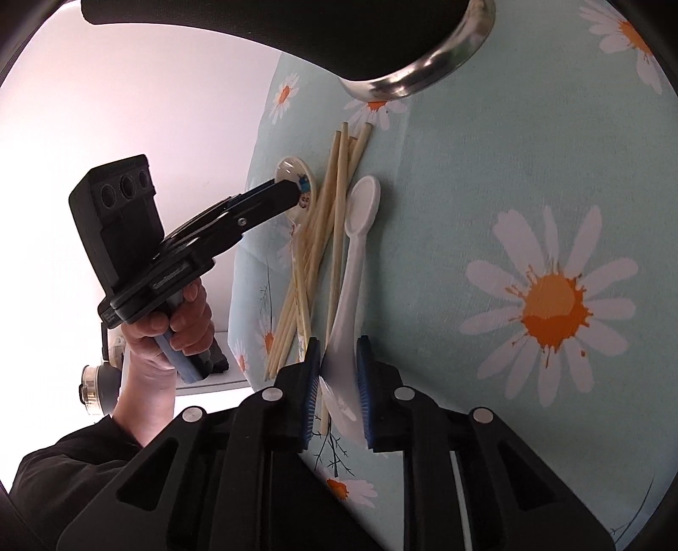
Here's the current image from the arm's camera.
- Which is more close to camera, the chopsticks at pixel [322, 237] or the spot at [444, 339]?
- The spot at [444, 339] is nearer.
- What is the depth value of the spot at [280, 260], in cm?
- Maybe 20 cm.
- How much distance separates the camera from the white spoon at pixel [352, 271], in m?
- It's 0.12 m away.
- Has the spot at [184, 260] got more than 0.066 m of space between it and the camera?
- Yes
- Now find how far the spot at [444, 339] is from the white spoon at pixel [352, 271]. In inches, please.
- I get 2 in.
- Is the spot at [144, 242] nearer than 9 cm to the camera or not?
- No
